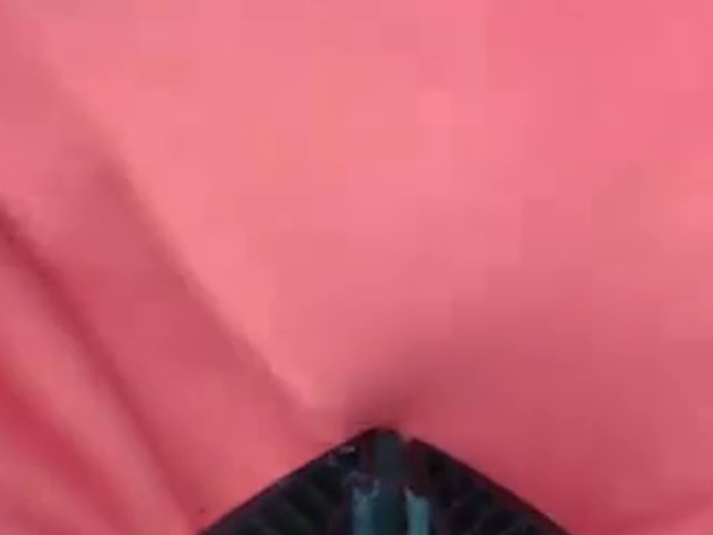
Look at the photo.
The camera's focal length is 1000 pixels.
point <115, 492> compared to point <122, 124>, nearer - point <122, 124>
closer to camera (point <553, 474> vs point <174, 124>) - point <174, 124>
point <78, 148> distance from viewpoint - 126 mm
measured distance point <122, 124> to point <403, 454> - 54 mm
depth reading for point <403, 454> - 129 mm
point <672, 148> distance to camera - 121 mm
distance from point <174, 124> to point <553, 474> - 72 mm
